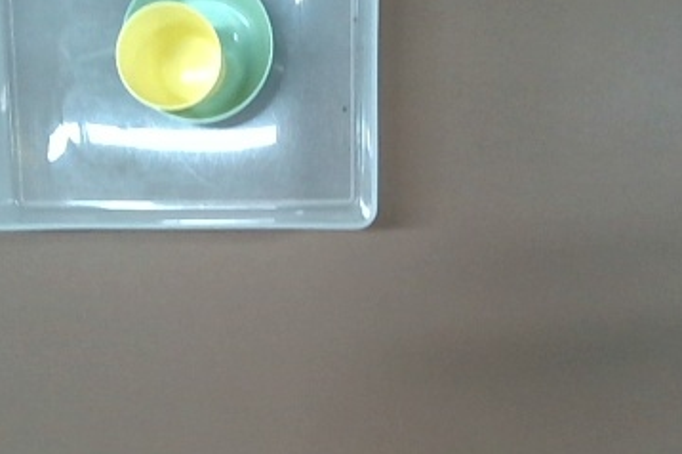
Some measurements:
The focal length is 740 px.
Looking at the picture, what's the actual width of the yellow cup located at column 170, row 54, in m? The physical width of the yellow cup located at column 170, row 54 comes out to 0.076 m.
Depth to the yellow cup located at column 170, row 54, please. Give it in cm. The yellow cup located at column 170, row 54 sits 55.1 cm from the camera.
